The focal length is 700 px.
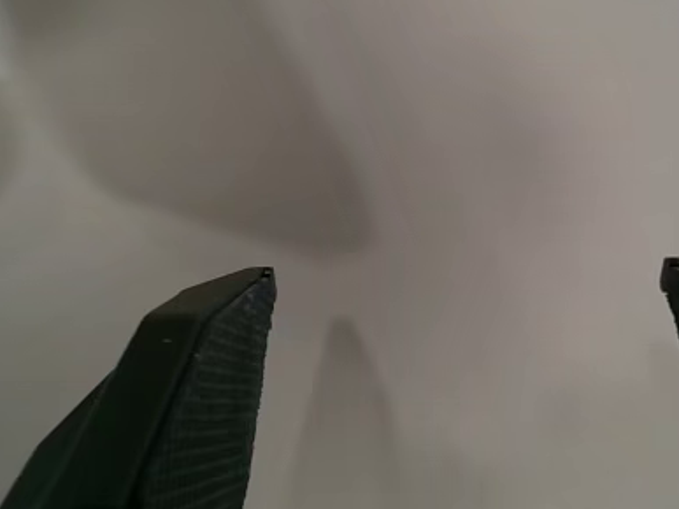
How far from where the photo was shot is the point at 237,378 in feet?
0.289

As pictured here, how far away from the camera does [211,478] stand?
0.077m

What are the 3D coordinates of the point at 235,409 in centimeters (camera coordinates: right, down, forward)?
(-1.2, 1.9, 8.7)

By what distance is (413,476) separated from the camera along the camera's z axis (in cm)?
14.9

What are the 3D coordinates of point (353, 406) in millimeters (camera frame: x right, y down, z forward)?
(3, 32, 149)

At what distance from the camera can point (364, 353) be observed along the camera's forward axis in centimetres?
15.2

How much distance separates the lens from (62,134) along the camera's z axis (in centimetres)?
14.1

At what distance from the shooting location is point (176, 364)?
0.071 meters

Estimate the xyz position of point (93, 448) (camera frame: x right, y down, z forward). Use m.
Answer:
(-0.021, 0.017, 0.064)

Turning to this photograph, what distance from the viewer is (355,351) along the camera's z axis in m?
0.151

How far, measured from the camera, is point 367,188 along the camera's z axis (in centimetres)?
15.7

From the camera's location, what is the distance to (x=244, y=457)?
9.0cm
